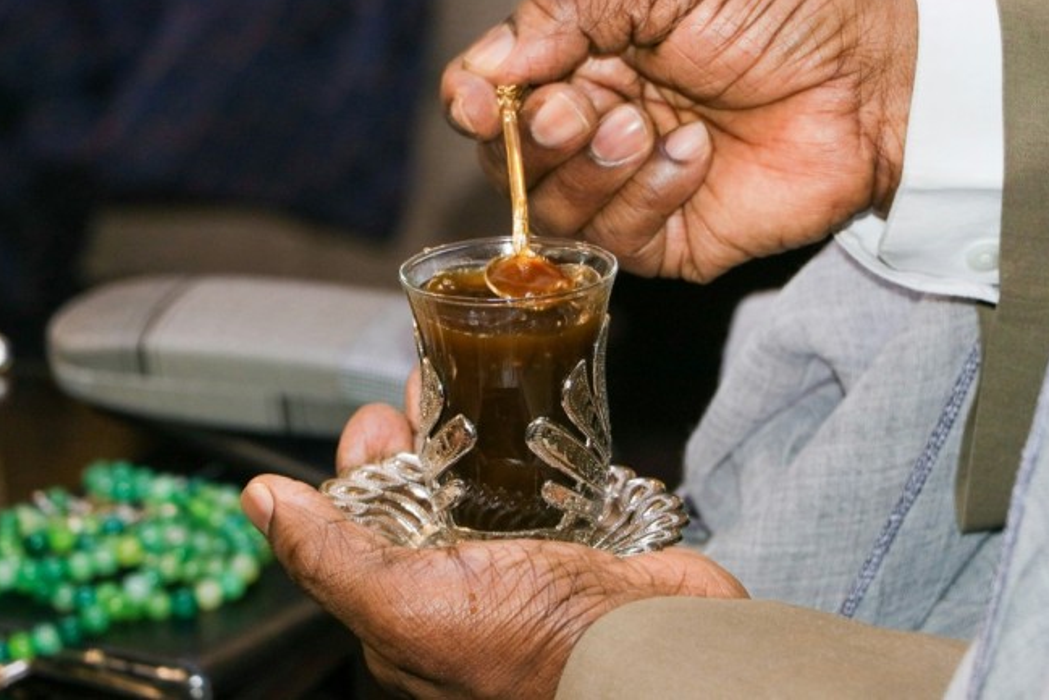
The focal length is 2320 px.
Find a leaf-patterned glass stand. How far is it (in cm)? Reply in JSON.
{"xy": [569, 451], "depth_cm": 62.8}
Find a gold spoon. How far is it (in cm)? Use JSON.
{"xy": [522, 256], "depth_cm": 62.8}
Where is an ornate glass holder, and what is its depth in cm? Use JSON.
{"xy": [513, 416], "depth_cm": 62.3}
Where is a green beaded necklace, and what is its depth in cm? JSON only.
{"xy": [105, 560], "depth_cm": 75.2}
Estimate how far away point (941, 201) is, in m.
0.672
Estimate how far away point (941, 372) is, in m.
0.660
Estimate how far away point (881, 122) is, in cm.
68.6
